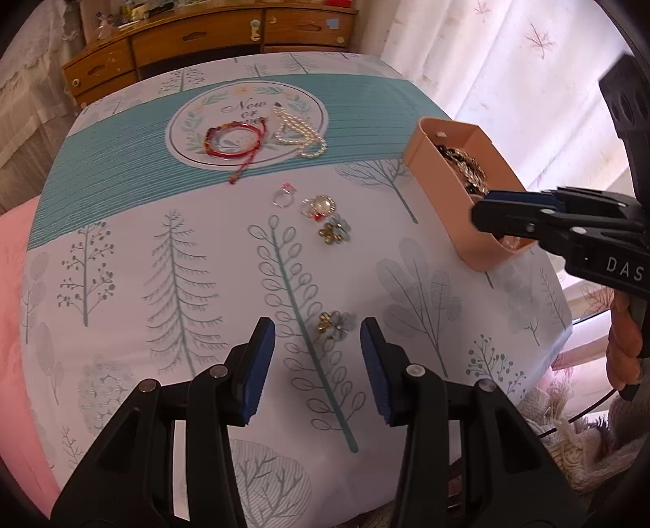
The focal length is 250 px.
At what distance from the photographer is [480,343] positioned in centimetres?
17.8

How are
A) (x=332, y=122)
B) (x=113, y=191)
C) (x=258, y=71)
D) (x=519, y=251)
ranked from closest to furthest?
(x=519, y=251) < (x=113, y=191) < (x=332, y=122) < (x=258, y=71)

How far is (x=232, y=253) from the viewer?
0.184 m

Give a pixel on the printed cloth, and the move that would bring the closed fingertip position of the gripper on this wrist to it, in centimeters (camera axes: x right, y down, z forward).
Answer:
(122, 194), offset (-20.2, -9.8, 6.2)

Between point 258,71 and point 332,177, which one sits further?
point 258,71

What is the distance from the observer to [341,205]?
8.57 inches

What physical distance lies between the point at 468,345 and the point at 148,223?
0.300 m

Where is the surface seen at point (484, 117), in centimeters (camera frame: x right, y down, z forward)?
(32.1, -26.8, 35.1)

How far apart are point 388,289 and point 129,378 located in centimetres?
21.4

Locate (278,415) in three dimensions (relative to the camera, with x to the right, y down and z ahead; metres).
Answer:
(-0.026, 0.105, 0.139)

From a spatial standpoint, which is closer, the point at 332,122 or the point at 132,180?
the point at 132,180

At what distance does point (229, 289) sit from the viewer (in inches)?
6.77

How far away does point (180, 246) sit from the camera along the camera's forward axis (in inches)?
7.10

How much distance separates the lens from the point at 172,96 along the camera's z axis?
10.84 inches

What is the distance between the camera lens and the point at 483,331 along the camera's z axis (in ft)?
0.603

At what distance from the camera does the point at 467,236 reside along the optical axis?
198 millimetres

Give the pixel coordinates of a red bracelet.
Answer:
(233,139)

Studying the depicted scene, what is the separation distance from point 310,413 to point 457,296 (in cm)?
15.5

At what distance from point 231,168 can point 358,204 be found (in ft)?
0.415
